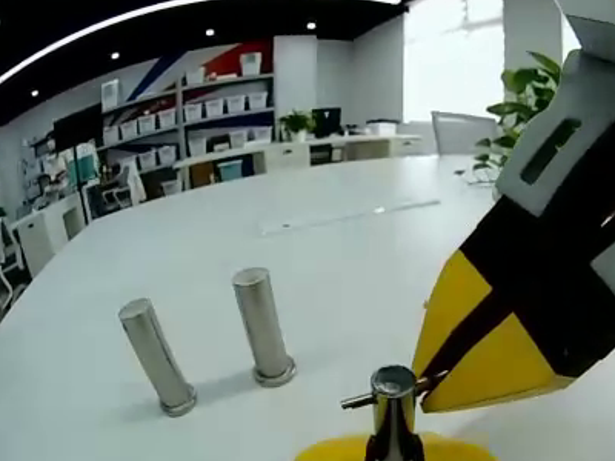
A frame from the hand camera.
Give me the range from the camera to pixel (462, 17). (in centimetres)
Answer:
281.4
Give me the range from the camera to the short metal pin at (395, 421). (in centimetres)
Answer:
8.3
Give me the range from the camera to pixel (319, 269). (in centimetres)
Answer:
30.6
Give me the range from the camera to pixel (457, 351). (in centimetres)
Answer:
8.5
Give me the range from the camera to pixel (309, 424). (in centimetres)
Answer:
13.9
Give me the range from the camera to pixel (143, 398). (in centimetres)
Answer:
16.8
